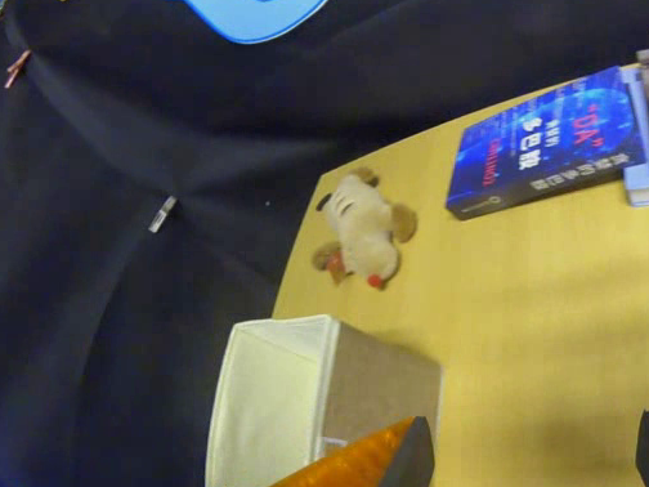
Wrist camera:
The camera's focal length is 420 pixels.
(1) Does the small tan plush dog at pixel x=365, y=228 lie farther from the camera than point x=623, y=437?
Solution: yes
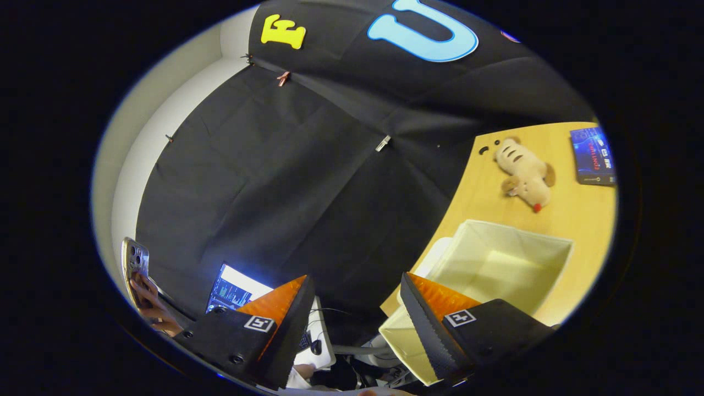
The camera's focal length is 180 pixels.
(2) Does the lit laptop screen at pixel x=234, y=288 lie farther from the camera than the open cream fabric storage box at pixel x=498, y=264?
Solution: yes
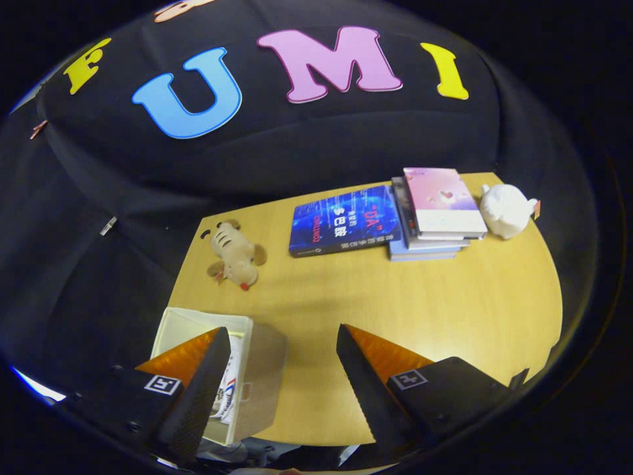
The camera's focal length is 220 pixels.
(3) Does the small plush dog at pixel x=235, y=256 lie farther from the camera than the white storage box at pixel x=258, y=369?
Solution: yes
